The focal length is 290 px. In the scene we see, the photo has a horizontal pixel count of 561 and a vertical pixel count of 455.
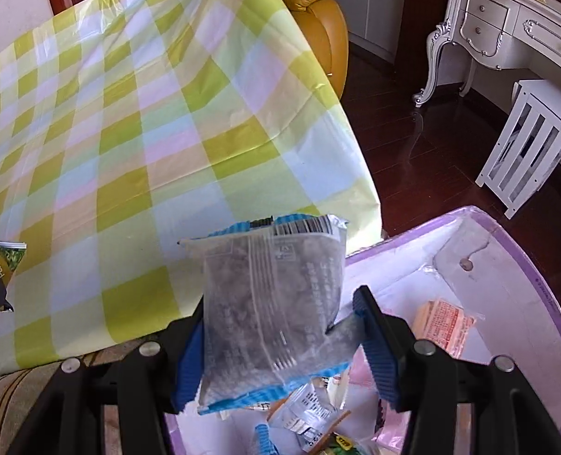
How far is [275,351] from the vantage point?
8.4 centimetres

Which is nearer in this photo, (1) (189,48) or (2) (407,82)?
(1) (189,48)

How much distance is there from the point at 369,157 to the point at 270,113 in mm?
922

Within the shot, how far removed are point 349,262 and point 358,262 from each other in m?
0.011

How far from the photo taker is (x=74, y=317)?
16.2 cm

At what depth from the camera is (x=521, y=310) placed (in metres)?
0.198

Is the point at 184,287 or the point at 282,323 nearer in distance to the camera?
the point at 282,323

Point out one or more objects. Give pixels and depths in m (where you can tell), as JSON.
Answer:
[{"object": "grey packet", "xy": [271, 302], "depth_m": 0.092}, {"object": "bin", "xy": [536, 284]}]

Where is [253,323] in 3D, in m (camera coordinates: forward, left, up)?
(0.089, 0.009, -0.031)

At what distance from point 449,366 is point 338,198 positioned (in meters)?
0.153

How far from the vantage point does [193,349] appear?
0.082 m

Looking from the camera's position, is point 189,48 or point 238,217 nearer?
point 238,217

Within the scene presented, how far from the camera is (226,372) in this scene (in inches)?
3.43

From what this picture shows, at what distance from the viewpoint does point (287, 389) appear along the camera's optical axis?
0.085m

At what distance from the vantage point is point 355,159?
7.96 inches

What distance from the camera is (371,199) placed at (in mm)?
199

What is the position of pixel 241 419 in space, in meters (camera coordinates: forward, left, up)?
(0.224, 0.038, -0.181)
